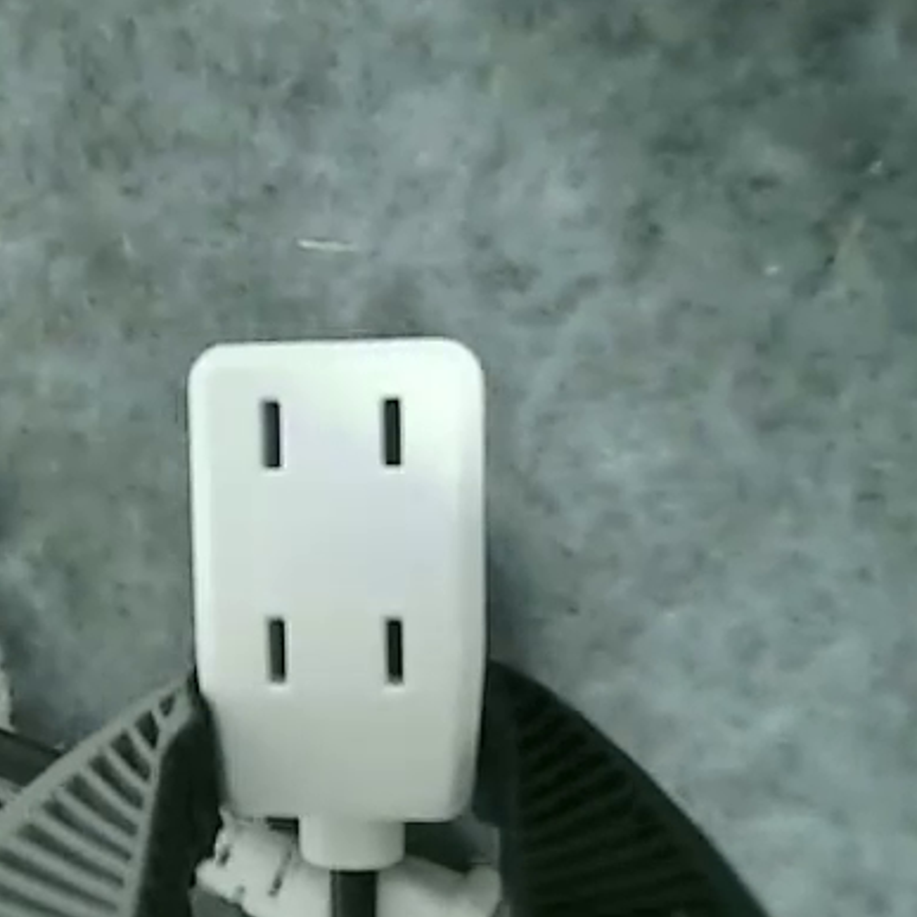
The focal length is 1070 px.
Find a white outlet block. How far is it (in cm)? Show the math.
Position in the image: (335, 584)
Endpoints: (336, 342), (336, 821)
Span in the image = 821 - 342 = 479 px
Real span ≈ 4.9 cm
Distance = focal length * real span / span in the image = 1070 * 4.9 / 479 = 10.9 cm
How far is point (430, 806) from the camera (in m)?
0.109
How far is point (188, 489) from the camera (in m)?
0.133
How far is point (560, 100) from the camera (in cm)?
11.8
